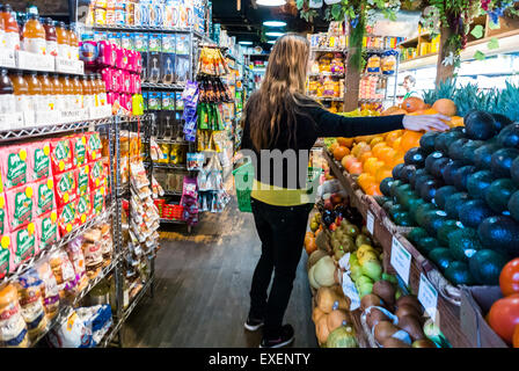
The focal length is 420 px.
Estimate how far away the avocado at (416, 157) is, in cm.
174.1
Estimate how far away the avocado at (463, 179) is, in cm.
130.3
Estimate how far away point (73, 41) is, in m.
2.10
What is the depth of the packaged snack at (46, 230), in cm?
177.3
